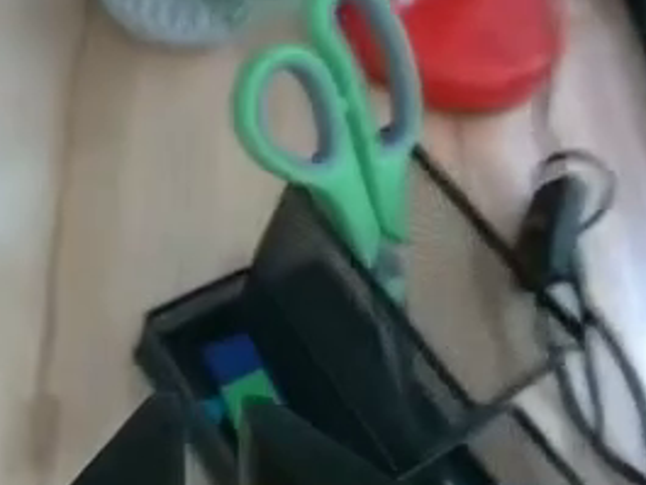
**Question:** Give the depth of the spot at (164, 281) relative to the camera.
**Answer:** 35.6 cm

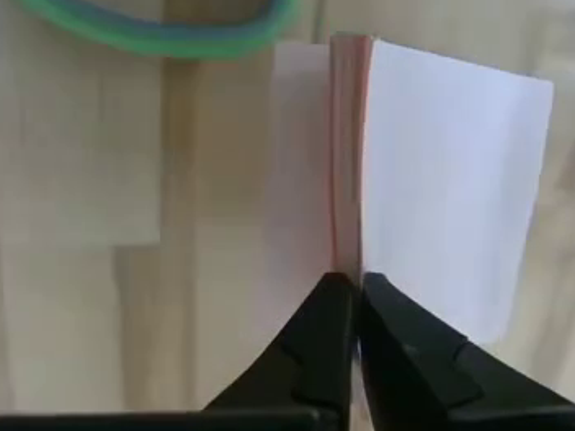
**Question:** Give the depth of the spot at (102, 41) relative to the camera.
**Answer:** 13.9 cm

